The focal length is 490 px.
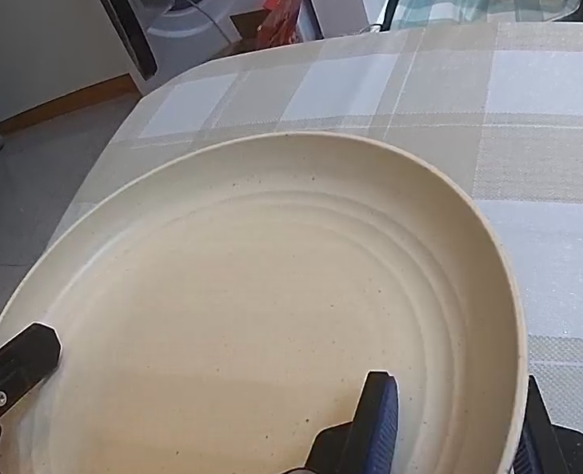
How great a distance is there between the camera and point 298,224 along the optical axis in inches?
7.16

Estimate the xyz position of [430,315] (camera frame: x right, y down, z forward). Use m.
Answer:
(0.040, 0.023, 0.137)

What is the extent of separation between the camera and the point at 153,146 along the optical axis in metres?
0.402

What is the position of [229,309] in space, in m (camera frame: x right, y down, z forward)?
(-0.022, 0.025, 0.170)

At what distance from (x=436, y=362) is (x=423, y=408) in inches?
0.55

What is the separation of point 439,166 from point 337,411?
0.570 feet

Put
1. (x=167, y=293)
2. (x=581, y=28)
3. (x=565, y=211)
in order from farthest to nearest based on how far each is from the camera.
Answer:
(x=581, y=28) → (x=565, y=211) → (x=167, y=293)

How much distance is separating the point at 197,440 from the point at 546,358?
0.140 meters

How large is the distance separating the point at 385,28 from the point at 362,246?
43.81 inches

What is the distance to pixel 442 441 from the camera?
113mm

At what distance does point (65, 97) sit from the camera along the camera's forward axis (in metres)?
1.764

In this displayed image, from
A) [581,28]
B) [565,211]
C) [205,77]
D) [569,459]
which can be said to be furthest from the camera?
[205,77]

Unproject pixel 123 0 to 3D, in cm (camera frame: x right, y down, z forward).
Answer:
(-35.4, -44.0, 82.9)

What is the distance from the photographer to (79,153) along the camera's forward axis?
60.54 inches

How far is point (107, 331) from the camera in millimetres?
187

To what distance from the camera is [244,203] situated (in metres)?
0.199

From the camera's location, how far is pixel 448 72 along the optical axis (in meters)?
0.318

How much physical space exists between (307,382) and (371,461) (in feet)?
0.199

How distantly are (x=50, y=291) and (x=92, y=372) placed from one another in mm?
41

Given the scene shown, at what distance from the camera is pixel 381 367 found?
0.135 meters

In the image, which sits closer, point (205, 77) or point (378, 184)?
point (378, 184)

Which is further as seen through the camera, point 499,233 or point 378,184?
point 499,233

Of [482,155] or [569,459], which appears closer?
[569,459]
